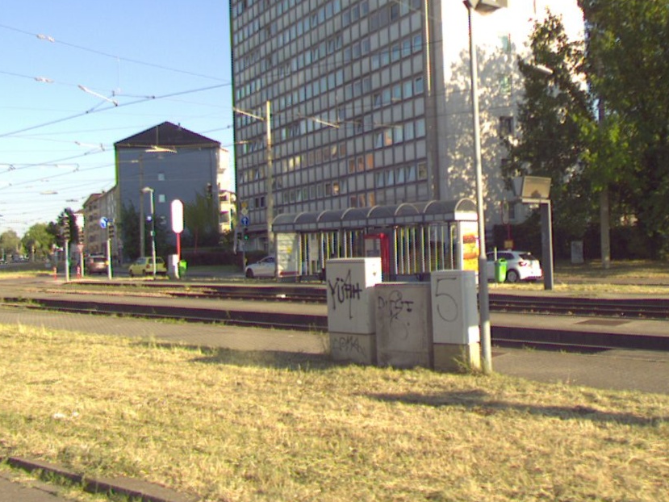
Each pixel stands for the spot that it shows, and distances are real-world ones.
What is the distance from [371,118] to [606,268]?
1067 inches

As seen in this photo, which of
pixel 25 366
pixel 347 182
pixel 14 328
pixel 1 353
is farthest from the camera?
pixel 347 182

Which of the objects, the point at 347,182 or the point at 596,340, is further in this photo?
the point at 347,182

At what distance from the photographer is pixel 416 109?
5584 centimetres

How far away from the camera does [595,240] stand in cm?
4450

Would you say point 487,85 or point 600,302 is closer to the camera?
point 600,302

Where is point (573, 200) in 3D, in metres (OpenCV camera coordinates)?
(11.32, -2.31, 37.63)

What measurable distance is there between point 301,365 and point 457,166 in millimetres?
44625

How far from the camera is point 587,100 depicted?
4122 cm

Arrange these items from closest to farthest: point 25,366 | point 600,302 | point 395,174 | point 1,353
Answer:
point 25,366, point 1,353, point 600,302, point 395,174

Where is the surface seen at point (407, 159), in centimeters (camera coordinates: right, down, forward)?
(528, -633, 5706)

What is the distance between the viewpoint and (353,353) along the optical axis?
35.4 feet

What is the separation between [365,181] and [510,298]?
39389mm

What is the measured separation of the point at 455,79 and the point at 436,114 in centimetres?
263

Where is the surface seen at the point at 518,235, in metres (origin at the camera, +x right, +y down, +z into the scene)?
(10.63, -0.88, 45.97)

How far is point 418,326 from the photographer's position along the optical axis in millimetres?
10018

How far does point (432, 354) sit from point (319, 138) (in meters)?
60.3

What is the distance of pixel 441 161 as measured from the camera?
5431 centimetres

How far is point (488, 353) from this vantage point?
31.0 ft

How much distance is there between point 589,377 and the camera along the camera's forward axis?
9.37 m

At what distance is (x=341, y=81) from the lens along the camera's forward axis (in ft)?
215

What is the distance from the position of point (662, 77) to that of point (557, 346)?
2632cm

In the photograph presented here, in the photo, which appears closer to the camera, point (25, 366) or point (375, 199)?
point (25, 366)
